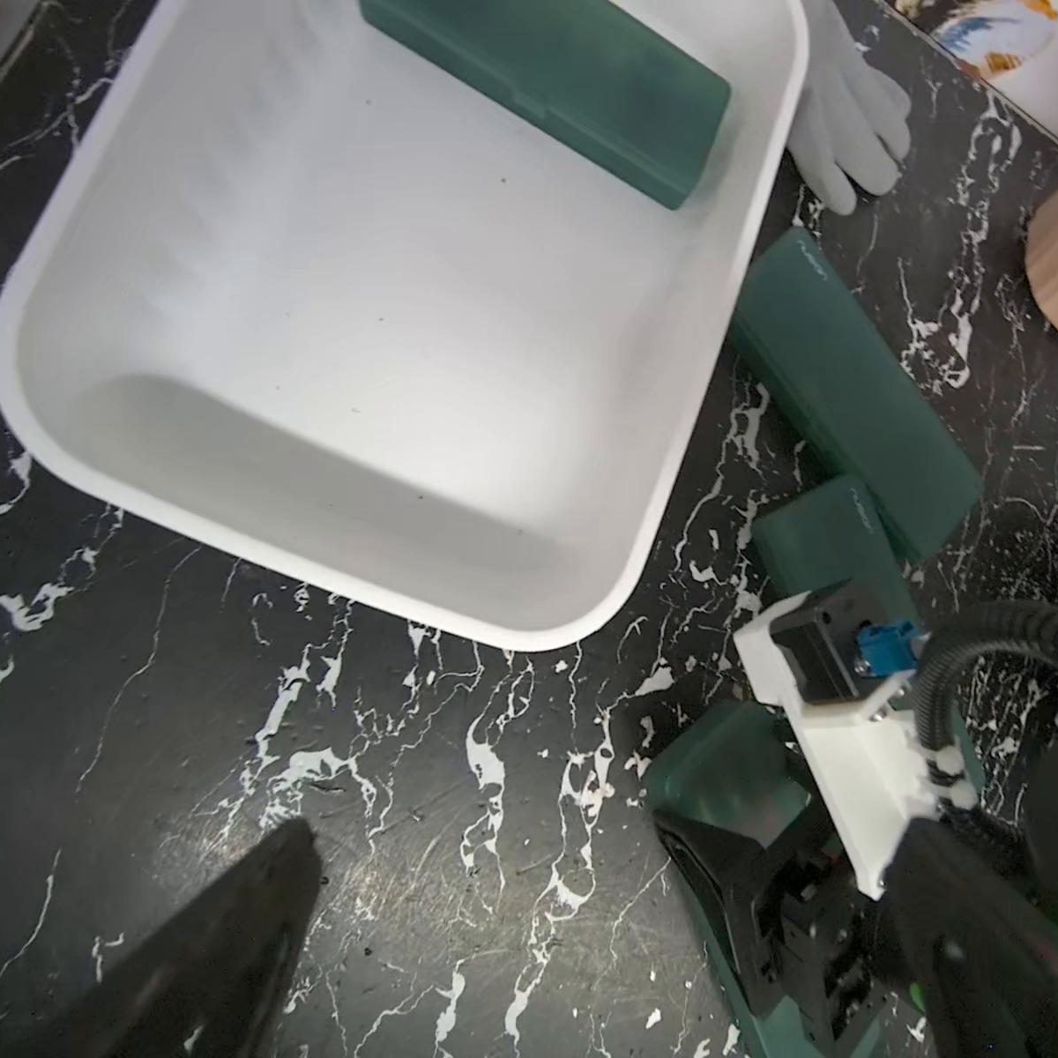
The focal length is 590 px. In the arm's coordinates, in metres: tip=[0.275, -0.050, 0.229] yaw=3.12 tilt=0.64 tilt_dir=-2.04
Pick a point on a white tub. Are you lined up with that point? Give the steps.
White tub: at (355, 336)
Where the gripper would land if lowered vertically: (478, 666)
Offset right in the picture ≈ -0.062 m
Offset up in the picture ≈ 0.155 m
Picture right, in the arm's axes = (cos(yaw), sin(yaw)) = (cos(3.12), sin(3.12)) = (-1.000, 0.022)
Picture up, in the arm's axes = (-sin(yaw), cos(yaw)) = (-0.022, -1.000)
Move = offset right × picture right + offset up × picture up = -0.062 × (-1.000, 0.022) + 0.155 × (-0.022, -1.000) = (0.059, -0.156) m
New position = tip + move = (0.275, -0.050) + (0.059, -0.156) = (0.334, -0.206) m
Distance to move = √(0.059² + (-0.156)²) = 0.167 m
Lined up (within 0.02 m)? 0.167 ≥ 0.02, so no
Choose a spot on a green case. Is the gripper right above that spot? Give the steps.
Green case: at (801, 332)
Where the gripper would land if lowered vertically: (478, 666)
Offset right in the picture ≈ 0.177 m
Offset up in the picture ≈ 0.173 m
Picture right, in the arm's axes = (cos(yaw), sin(yaw)) = (cos(3.12), sin(3.12)) = (-1.000, 0.022)
Picture up, in the arm's axes = (-sin(yaw), cos(yaw)) = (-0.022, -1.000)
Move = offset right × picture right + offset up × picture up = 0.177 × (-1.000, 0.022) + 0.173 × (-0.022, -1.000) = (-0.181, -0.169) m
New position = tip + move = (0.275, -0.050) + (-0.181, -0.169) = (0.094, -0.219) m
Distance to move = √((-0.181)² + (-0.169)²) = 0.248 m
Lined up (within 0.02 m)? 0.248 ≥ 0.02, so no
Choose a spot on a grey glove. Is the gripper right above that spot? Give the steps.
Grey glove: at (849, 137)
Where the gripper would land if lowered vertically: (478, 666)
Offset right in the picture ≈ 0.222 m
Offset up in the picture ≈ 0.299 m
Picture right, in the arm's axes = (cos(yaw), sin(yaw)) = (cos(3.12), sin(3.12)) = (-1.000, 0.022)
Picture up, in the arm's axes = (-sin(yaw), cos(yaw)) = (-0.022, -1.000)
Move = offset right × picture right + offset up × picture up = 0.222 × (-1.000, 0.022) + 0.299 × (-0.022, -1.000) = (-0.229, -0.294) m
New position = tip + move = (0.275, -0.050) + (-0.229, -0.294) = (0.046, -0.344) m
Distance to move = √((-0.229)² + (-0.294)²) = 0.373 m
Lined up (within 0.02 m)? 0.373 ≥ 0.02, so no
